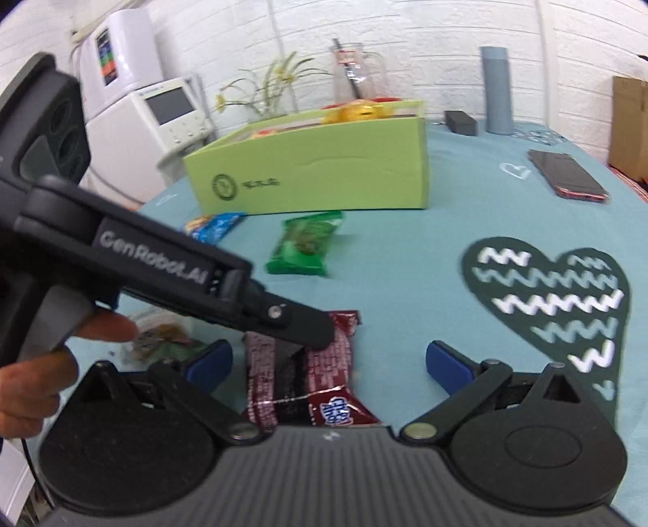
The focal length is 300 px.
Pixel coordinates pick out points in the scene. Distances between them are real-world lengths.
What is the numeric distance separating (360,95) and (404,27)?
0.714ft

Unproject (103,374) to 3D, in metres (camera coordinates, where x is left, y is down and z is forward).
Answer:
(0.068, 0.031, 0.065)

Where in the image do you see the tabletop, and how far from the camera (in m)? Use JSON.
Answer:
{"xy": [466, 211], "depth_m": 0.268}

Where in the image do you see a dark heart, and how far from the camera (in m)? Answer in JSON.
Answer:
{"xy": [547, 300], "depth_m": 0.164}

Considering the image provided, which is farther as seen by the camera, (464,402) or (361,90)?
(361,90)

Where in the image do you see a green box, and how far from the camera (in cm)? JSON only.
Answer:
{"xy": [324, 170], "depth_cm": 28.6}

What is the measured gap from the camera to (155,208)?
1.623 ft

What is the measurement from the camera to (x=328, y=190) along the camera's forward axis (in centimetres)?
29.9

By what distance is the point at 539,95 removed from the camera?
0.52 m

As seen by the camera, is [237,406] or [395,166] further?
[395,166]

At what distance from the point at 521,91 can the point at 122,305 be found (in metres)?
0.87

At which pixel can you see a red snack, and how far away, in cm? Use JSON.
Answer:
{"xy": [324, 365], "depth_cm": 13.3}

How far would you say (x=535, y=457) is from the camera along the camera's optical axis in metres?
0.04

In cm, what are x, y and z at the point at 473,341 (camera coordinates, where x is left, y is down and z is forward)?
(-7.9, 4.1, 15.6)

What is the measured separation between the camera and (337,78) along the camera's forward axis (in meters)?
0.59

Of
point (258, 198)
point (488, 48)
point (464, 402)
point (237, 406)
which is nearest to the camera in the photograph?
point (464, 402)

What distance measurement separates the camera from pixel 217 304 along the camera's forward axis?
0.08 meters

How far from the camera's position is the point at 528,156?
1.205 ft

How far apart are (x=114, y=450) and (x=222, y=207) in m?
0.35

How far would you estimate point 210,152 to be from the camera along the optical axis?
1.007 feet

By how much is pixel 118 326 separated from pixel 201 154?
0.27 metres
